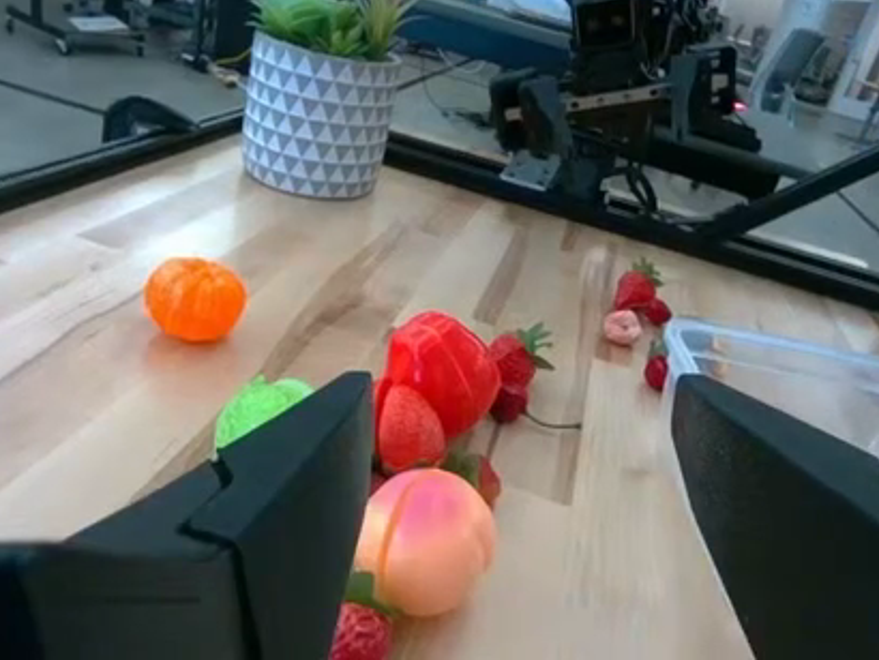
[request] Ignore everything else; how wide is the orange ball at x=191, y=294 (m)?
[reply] approximately 0.052 m
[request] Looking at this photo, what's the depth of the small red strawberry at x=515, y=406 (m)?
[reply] approximately 0.391 m
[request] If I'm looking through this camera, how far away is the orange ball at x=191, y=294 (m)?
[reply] approximately 0.371 m
